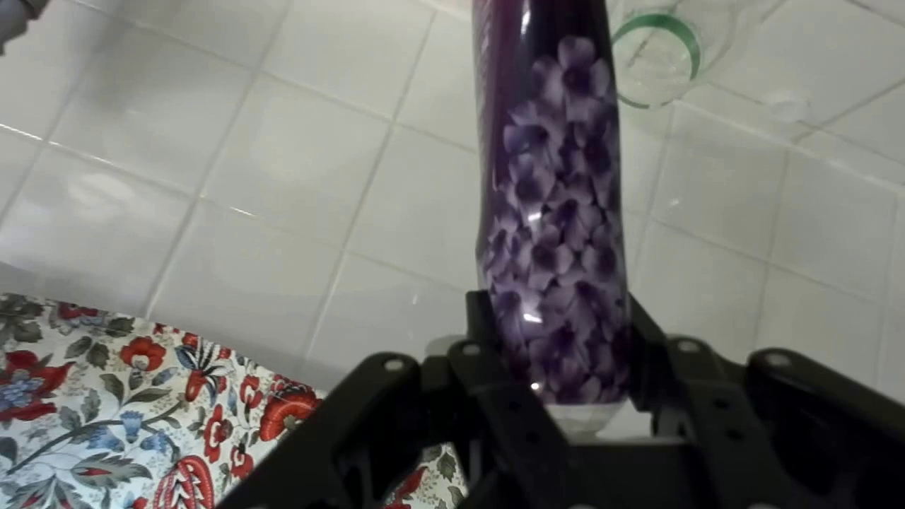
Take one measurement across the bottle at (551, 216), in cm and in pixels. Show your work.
Real size ≈ 4.0 cm
Edges: (482, 220), (620, 213)
Size in pixels = √((620 − 482)² + (220 − 213)²) = 138 px
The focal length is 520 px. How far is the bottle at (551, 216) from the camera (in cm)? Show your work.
Depth = focal length × real size ÷ size in pixels = 520 × 4.0 ÷ 138 = 15.1 cm
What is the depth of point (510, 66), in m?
0.148
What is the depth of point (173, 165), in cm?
37.7
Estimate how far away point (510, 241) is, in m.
0.148
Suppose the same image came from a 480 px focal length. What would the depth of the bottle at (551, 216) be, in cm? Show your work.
Depth = focal length × real size ÷ size in pixels = 480 × 4.0 ÷ 138 = 13.9 cm
